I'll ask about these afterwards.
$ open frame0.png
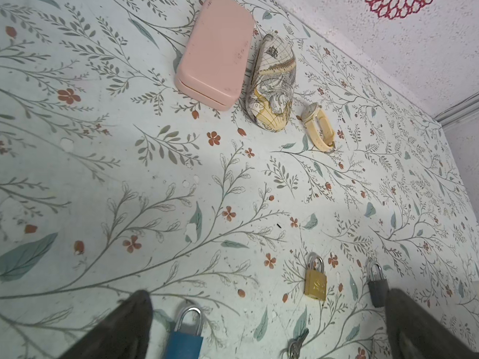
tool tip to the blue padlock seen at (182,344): 0.125 m
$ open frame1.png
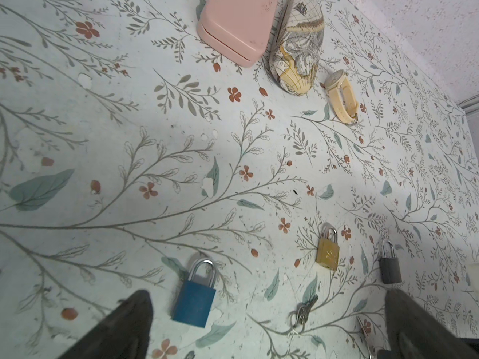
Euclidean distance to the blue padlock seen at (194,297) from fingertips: 0.102 m
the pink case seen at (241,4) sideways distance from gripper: Left by 0.027 m
